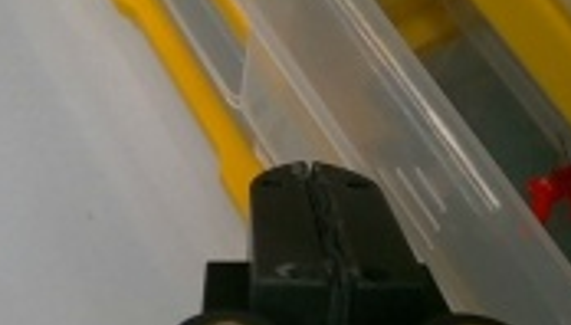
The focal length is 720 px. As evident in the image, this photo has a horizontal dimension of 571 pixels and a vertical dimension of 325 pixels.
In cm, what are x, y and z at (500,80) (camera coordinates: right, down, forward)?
(5.9, -2.3, 20.0)

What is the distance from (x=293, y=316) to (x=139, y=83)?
25.4 cm

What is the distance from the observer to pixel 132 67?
32.2 cm

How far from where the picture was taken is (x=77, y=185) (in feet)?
0.981

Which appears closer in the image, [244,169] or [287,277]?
[287,277]

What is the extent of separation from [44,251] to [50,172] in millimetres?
35

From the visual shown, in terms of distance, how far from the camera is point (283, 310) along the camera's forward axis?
0.263 feet

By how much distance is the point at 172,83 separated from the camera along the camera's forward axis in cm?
32.2

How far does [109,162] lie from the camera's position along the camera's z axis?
0.998 ft

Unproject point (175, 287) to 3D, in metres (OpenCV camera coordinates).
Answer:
(-0.045, 0.051, 0.287)

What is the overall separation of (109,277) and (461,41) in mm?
166

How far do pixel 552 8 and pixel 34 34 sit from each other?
0.280 meters

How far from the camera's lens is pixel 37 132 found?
1.005ft

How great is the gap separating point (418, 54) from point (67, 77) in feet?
0.587

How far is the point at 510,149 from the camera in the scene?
19.8 centimetres

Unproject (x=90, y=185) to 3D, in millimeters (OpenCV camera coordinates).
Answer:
(-84, 10, 300)

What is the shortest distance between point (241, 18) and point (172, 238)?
0.124 m

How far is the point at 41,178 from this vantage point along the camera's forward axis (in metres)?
0.299

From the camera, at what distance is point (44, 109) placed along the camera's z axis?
311mm
